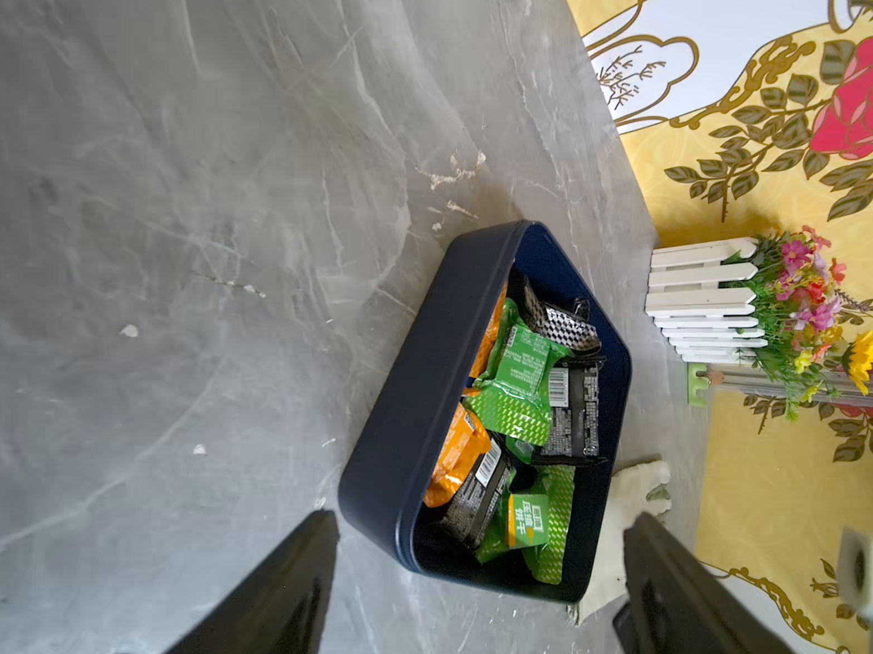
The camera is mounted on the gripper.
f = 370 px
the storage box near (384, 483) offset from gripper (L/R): left: 4.0 centimeters
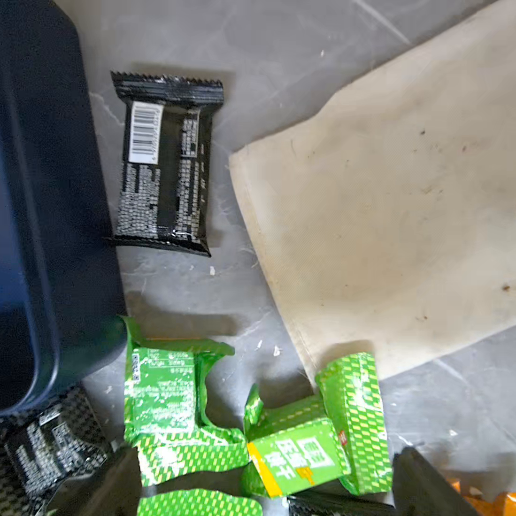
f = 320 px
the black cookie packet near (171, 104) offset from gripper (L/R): left: 4.5 centimeters
